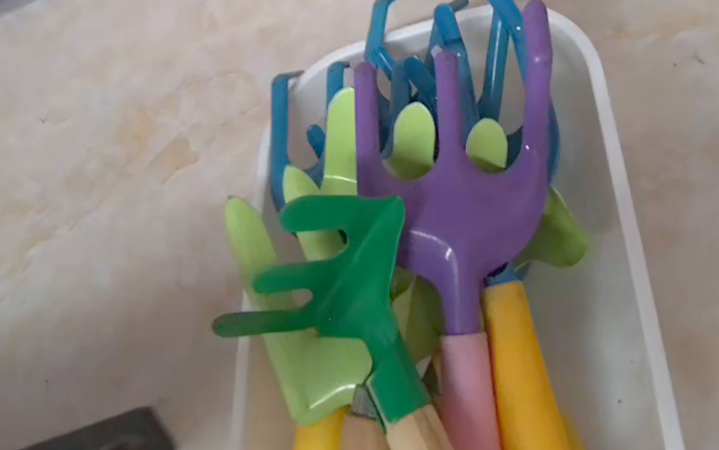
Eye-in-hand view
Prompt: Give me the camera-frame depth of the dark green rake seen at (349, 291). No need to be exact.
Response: 0.23 meters

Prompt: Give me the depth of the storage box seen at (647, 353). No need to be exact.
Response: 0.20 meters

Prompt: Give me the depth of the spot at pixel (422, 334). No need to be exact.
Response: 0.24 meters

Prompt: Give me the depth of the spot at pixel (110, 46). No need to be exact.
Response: 0.51 meters

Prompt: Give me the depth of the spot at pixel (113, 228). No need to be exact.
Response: 0.43 meters

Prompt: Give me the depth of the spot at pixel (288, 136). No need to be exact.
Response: 0.31 meters

